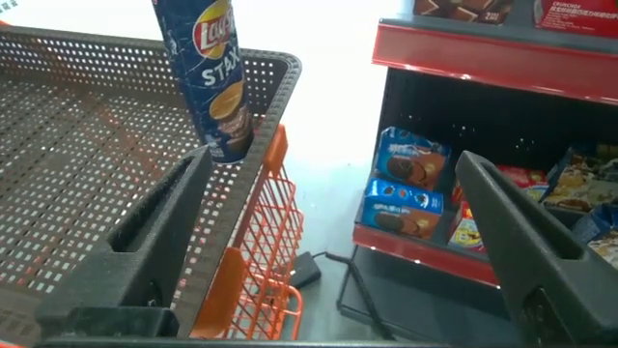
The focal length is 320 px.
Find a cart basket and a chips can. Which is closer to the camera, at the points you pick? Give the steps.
Cart basket: pixel (77, 145), depth ≈ 39.3 cm
Chips can: pixel (214, 77), depth ≈ 27.5 cm
Compare the depths: 27.5 < 39.3
Closer: chips can
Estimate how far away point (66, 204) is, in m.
0.338
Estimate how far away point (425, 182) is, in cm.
66.3
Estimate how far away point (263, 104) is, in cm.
40.8
